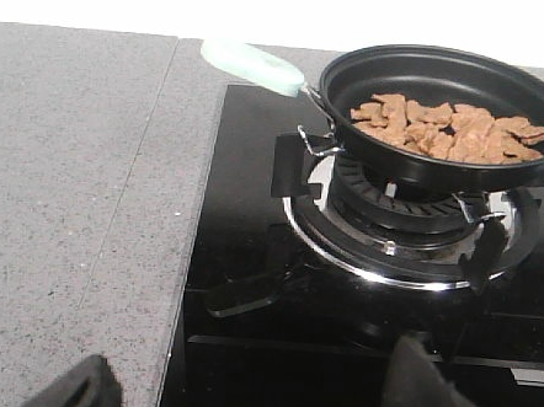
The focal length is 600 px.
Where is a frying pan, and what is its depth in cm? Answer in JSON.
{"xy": [435, 75], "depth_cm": 45.8}
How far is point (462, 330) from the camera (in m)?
0.36
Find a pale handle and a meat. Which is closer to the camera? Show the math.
Pale handle: at (244, 60), depth ~ 35.4 cm
Meat: at (463, 133), depth ~ 39.2 cm
Depths: 35.4 < 39.2
Closer: pale handle
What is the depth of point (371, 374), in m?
0.34
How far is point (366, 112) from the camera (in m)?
0.41
